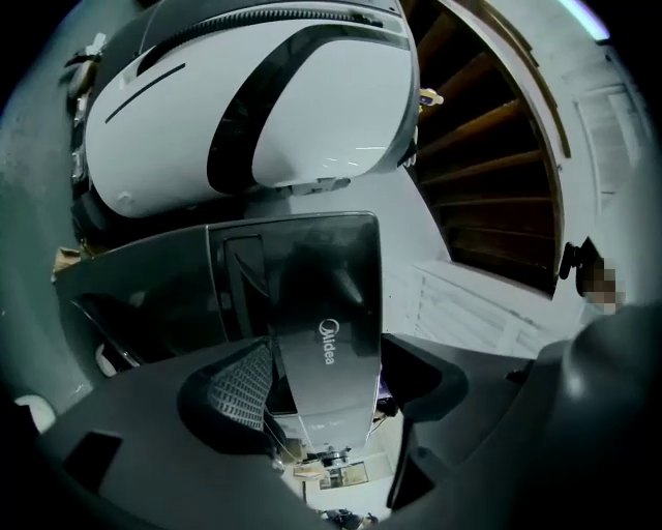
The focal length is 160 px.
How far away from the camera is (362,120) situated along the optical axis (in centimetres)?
22.8

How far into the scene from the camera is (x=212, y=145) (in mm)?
204

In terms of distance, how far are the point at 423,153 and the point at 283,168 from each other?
4.884 feet

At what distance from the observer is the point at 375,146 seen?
10.97 inches

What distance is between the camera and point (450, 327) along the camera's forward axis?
1900 mm

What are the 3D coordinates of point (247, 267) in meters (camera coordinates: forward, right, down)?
(0.107, -0.061, 0.004)

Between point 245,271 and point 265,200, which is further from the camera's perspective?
point 265,200

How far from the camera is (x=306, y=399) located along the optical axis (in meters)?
0.125

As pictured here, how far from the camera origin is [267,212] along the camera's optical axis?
4.756 ft

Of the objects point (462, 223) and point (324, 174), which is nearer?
point (324, 174)

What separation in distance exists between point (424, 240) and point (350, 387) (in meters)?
1.942

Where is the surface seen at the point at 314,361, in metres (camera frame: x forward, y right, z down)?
(0.121, -0.014, 0.086)

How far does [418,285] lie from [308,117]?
300.7 centimetres

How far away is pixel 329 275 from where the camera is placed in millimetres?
116

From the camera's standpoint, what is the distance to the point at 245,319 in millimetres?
121

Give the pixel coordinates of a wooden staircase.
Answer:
(486, 135)

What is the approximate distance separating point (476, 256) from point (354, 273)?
2.076m
